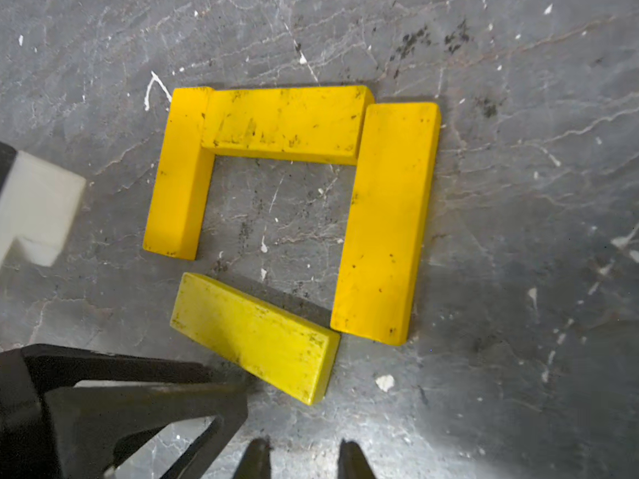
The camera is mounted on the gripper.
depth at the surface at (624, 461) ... 119 millimetres
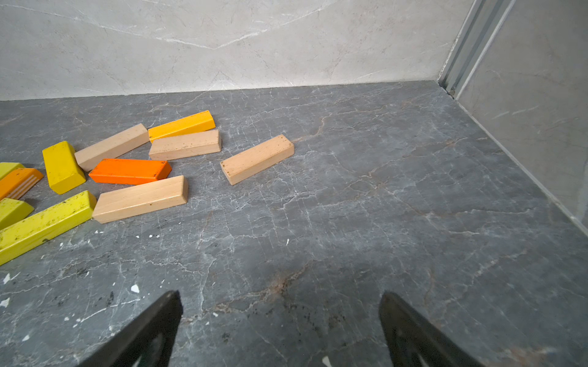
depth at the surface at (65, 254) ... 198 millimetres
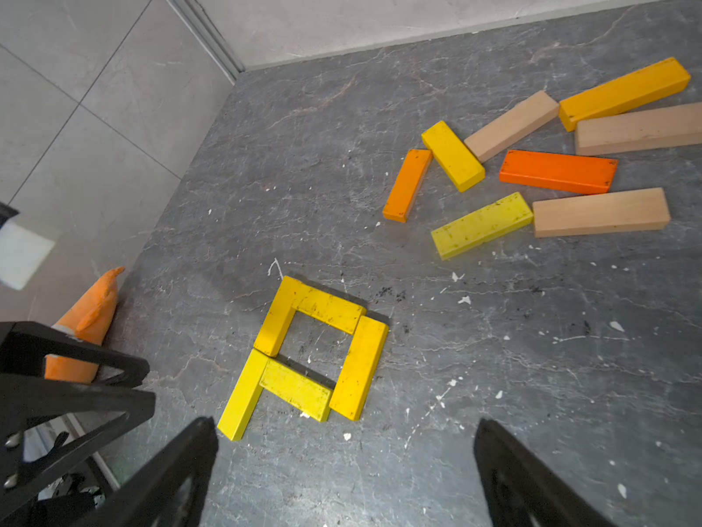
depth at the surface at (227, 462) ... 329 millimetres
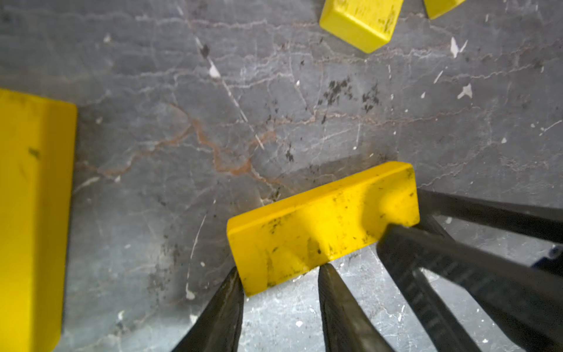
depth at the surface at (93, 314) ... 82 millimetres
